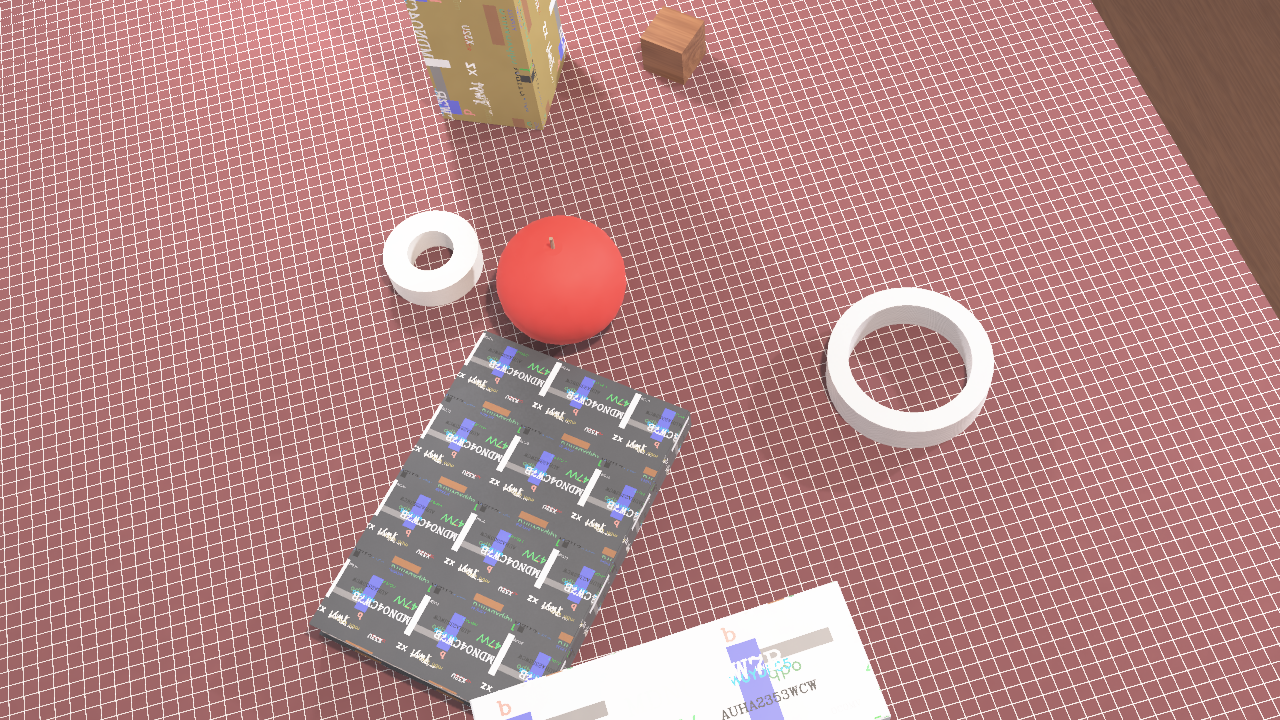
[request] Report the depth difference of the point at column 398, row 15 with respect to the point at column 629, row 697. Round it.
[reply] 48 centimetres
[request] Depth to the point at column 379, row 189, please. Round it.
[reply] 95 centimetres
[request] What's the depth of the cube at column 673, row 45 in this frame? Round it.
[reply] 95 centimetres
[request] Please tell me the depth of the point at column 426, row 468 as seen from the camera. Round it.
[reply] 82 centimetres
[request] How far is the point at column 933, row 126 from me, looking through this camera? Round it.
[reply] 94 centimetres
